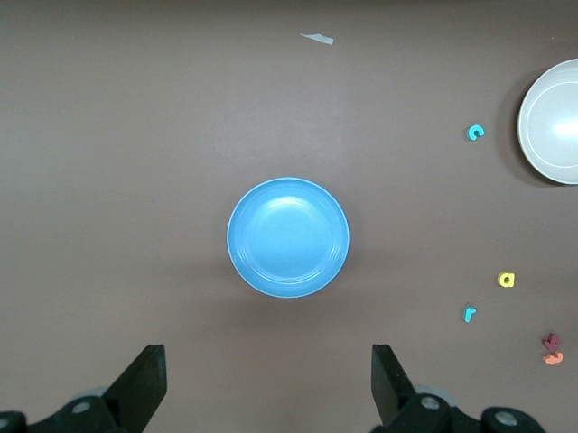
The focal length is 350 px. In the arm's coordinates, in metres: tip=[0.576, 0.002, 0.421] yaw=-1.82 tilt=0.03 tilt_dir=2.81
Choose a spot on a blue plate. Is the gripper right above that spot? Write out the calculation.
Blue plate: pixel (287, 234)
Going straight down, the gripper lands at: (286, 227)
Gap right in the image ~ 0.001 m
Gap up in the image ~ -0.011 m
Image right, in the arm's axes = (cos(yaw), sin(yaw)) = (cos(-1.82), sin(-1.82)) = (-0.247, -0.969)
Image up, in the arm's axes = (-sin(yaw), cos(yaw)) = (0.969, -0.247)
Move = gap right * image right + gap up * image up = 0.001 * (-0.247, -0.969) + (-0.011) * (0.969, -0.247) = (-0.011, 0.002) m
Target = tip + move = (0.576, 0.002) + (-0.011, 0.002) = (0.565, 0.004) m
Length of the move = sqrt((-0.011)**2 + 0.002**2) = 0.011 m
Lined up (within 0.02 m)? 0.011 < 0.02, so yes
